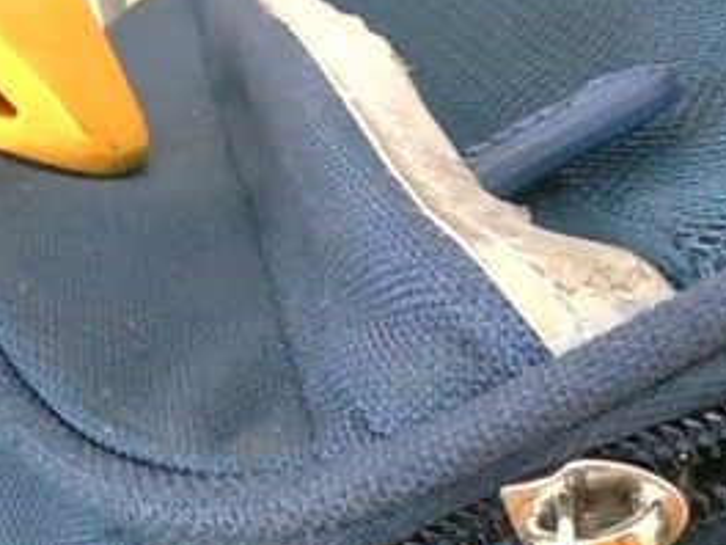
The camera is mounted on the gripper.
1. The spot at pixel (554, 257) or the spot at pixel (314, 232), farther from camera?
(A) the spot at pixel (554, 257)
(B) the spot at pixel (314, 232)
B
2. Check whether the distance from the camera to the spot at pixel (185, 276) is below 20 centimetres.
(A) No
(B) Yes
B
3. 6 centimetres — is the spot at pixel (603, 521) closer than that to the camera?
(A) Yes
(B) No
B
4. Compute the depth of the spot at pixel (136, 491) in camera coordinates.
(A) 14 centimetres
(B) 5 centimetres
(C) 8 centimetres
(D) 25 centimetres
C
